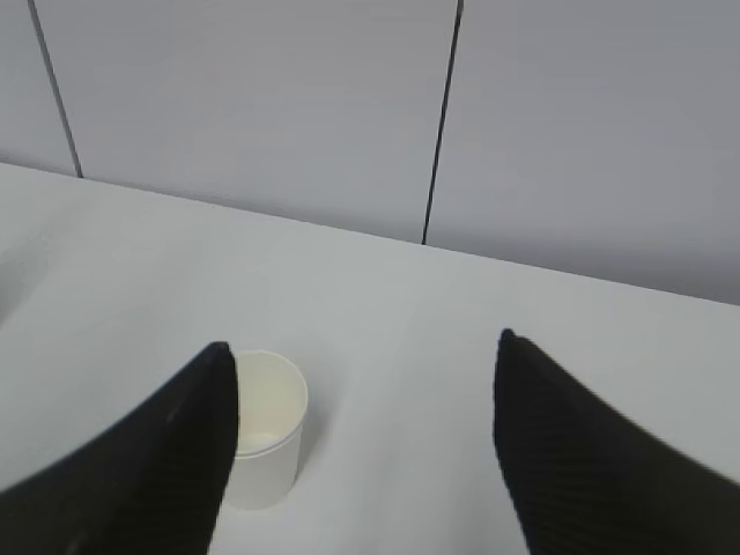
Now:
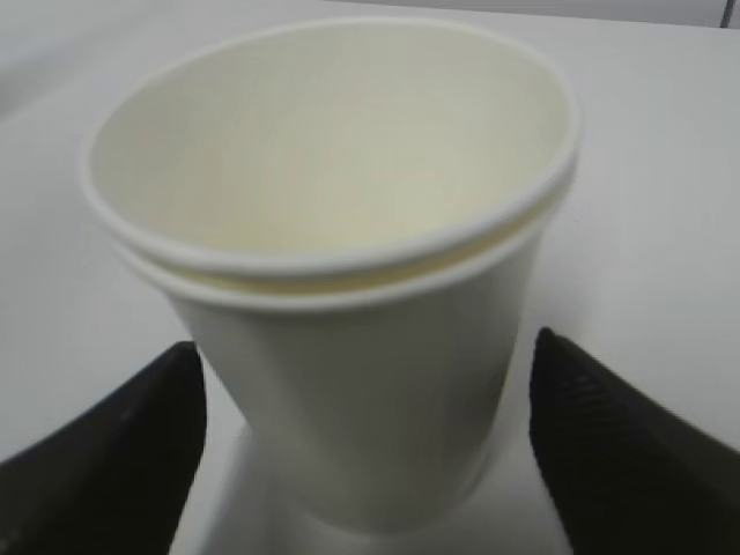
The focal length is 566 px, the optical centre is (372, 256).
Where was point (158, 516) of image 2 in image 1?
on the gripper
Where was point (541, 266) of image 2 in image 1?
[324, 398]
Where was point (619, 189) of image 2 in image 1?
[360, 354]
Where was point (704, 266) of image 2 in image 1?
[385, 394]
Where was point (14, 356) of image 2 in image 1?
hidden
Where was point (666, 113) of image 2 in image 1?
[387, 306]
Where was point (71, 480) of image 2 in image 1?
on the gripper
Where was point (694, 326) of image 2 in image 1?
[376, 423]
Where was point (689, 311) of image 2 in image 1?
[376, 416]
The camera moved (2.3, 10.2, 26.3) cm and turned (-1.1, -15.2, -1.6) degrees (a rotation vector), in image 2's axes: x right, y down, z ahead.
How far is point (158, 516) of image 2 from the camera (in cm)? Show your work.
In image 1: it moves with the camera, so can't triangulate
Depth by eye ~ 9.7 cm
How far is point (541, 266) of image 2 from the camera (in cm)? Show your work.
In image 1: (324, 398)
Lens distortion: small
With the camera's turn undone = (324, 398) rotated by (1.1, 15.2, 1.6) degrees = (471, 389)
Disparity in y = 389 - 266 = 123 px
Pixels from centre = 389 - 256 = 133 px
Depth = (focal length * move down - pixels from centre * move ahead) / disparity = (566 * 10.2 - 133 * 26.3) / 123 = (5773.2 - 3497.9) / 123 = 2275.3 / 123 = 18.5 cm
